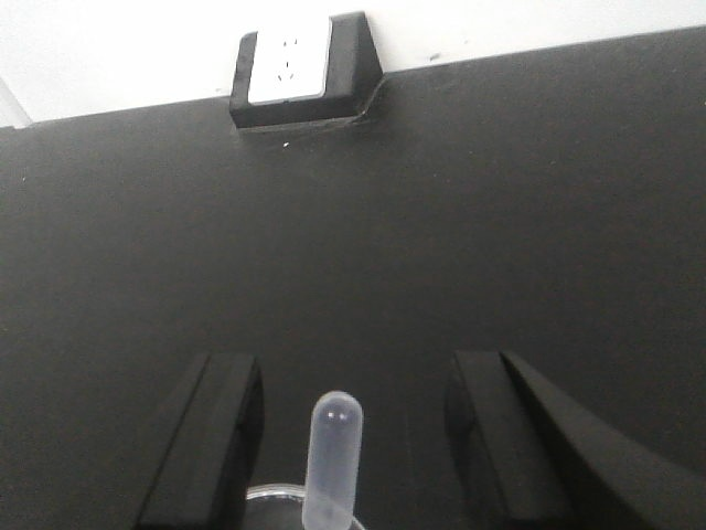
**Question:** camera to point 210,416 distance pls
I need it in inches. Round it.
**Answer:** That's 4 in.

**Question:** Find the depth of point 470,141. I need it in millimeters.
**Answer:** I'd say 447 mm.

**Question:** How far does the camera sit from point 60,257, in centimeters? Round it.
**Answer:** 50 cm or so.

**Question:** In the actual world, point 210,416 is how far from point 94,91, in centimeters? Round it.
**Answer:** Around 77 cm.

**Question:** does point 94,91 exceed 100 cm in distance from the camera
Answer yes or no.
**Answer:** No.

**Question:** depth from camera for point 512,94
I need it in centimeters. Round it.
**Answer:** It's roughly 48 cm from the lens.

